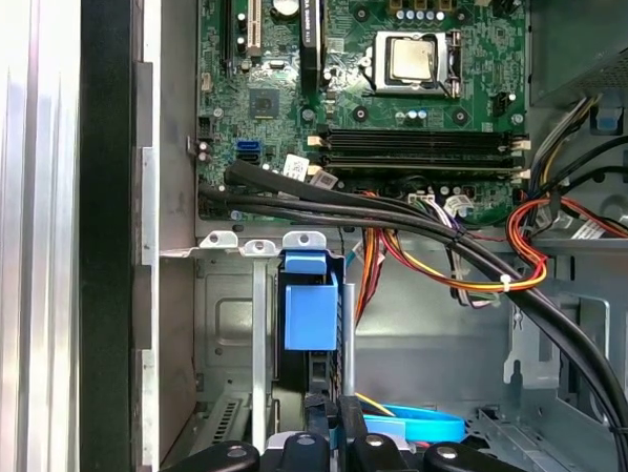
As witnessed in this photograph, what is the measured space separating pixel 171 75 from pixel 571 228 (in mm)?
307

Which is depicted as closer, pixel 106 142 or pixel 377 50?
pixel 106 142

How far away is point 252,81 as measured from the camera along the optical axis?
1.025ft

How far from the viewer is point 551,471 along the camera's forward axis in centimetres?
23.8

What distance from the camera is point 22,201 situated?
0.321 meters

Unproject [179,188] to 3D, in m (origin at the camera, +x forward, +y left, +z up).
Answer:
(0.266, 0.087, 0.030)

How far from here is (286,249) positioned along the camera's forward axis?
0.171 meters

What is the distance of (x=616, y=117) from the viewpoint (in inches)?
13.04

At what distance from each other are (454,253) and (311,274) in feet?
0.420

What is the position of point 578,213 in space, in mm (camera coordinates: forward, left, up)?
(301, -191, 16)

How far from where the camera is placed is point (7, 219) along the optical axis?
31.9 centimetres

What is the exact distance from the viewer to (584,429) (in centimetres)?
24.9

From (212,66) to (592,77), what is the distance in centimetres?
26.1

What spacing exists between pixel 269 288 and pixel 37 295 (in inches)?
9.72

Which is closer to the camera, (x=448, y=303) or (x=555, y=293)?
(x=555, y=293)

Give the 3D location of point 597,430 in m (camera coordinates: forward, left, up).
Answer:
(0.239, -0.165, -0.113)

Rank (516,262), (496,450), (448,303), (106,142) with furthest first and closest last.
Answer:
(448,303)
(516,262)
(496,450)
(106,142)

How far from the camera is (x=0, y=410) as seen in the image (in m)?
0.318

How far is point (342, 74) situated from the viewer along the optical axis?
315mm

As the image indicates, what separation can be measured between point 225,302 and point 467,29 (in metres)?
0.280

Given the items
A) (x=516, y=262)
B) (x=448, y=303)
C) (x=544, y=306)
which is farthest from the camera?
(x=448, y=303)

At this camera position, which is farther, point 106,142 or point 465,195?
point 465,195

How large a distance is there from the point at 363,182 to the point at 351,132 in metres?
0.037
